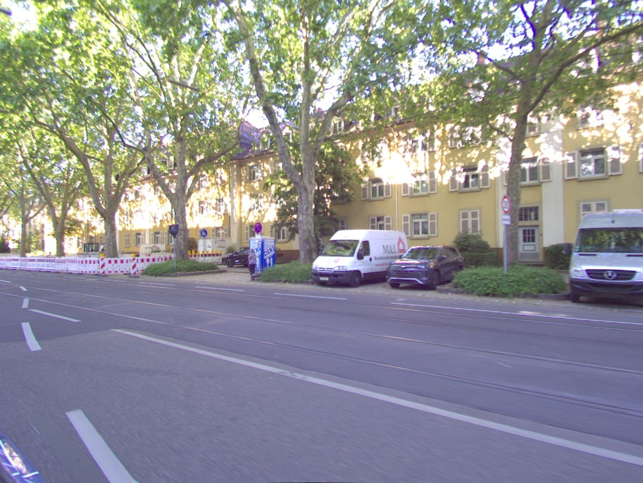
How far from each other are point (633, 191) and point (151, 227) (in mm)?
47111

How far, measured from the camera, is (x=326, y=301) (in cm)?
1183

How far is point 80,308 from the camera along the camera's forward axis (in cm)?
1074

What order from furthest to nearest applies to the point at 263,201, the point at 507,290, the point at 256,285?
1. the point at 263,201
2. the point at 256,285
3. the point at 507,290

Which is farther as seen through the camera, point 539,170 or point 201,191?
point 201,191

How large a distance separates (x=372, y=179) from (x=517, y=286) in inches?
768

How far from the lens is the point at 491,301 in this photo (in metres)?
12.4

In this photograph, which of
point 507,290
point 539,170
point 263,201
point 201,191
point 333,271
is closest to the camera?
point 507,290

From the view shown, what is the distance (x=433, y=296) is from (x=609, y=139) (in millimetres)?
16153

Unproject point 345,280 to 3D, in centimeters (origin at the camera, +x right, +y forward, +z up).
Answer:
(94, 1585, -149)

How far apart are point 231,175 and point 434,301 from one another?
31.7 metres

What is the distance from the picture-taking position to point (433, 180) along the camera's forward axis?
27975mm

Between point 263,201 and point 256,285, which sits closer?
point 256,285

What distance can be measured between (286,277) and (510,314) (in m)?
10.8

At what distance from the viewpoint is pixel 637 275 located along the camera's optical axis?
10024 millimetres

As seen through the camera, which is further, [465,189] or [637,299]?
[465,189]

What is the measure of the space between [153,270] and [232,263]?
696 cm

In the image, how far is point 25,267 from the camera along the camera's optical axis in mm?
34522

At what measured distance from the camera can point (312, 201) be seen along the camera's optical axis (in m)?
20.1

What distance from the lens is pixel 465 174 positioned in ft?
88.2

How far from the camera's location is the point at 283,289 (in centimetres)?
1713

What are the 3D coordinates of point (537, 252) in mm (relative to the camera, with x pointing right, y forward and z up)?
(12888, 24186, -658)

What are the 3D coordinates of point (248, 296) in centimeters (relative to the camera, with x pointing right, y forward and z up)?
(-243, 1332, -179)
